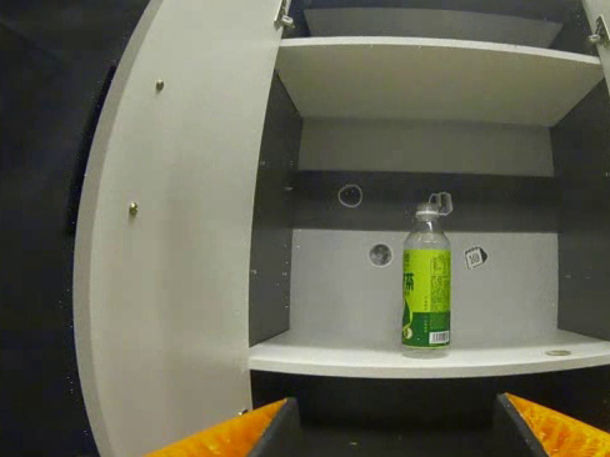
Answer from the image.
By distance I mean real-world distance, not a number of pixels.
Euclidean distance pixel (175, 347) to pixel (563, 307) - 0.611 m
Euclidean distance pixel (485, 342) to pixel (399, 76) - 0.472 m
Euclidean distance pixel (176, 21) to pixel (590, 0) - 0.572 m
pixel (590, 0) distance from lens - 0.396 m
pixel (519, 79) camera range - 0.484 m
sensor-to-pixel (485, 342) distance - 0.550 m
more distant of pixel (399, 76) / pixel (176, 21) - pixel (399, 76)
